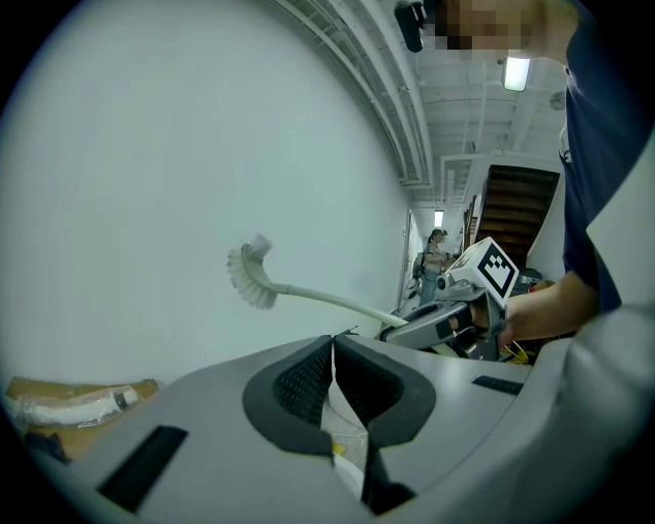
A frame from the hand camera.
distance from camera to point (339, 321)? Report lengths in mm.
1074
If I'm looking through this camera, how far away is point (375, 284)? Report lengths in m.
1.613
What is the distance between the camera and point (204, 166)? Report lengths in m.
0.366
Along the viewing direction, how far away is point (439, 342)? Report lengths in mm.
141
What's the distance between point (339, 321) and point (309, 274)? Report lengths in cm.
48.8
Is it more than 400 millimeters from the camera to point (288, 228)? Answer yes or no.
yes
